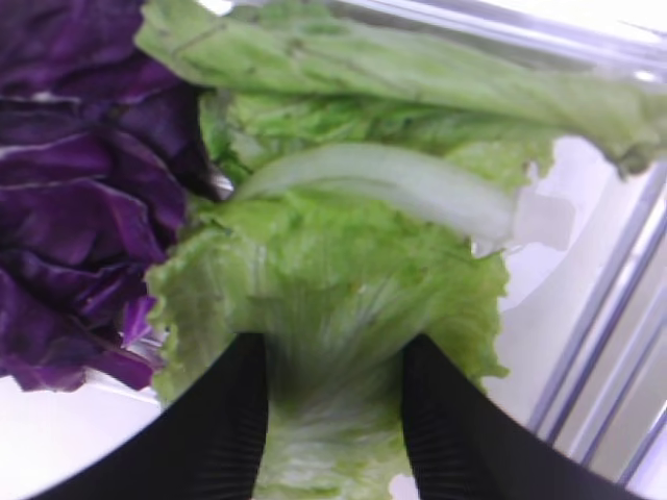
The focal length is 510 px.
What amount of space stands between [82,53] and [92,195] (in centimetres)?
2.9

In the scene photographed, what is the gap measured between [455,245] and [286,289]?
0.04 meters

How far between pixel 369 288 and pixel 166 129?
2.19 inches

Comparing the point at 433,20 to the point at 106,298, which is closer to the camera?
the point at 433,20

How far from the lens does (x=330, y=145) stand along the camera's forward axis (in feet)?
0.31

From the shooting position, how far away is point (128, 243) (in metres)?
0.12

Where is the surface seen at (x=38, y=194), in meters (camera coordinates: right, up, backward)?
(-0.063, 0.008, -0.108)

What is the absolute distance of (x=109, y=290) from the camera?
128mm

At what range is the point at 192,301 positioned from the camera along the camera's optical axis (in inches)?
4.21

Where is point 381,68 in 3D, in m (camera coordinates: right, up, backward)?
(0.007, 0.026, -0.080)

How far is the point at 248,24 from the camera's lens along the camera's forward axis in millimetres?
84

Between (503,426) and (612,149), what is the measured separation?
4.5 centimetres

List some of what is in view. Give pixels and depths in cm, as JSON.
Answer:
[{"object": "lettuce", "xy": [344, 270], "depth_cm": 9.9}]

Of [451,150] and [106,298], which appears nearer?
[451,150]

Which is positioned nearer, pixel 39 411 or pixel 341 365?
pixel 341 365

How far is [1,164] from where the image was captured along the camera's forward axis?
10.1 cm

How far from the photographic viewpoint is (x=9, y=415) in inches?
6.80

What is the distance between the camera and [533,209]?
0.13 m
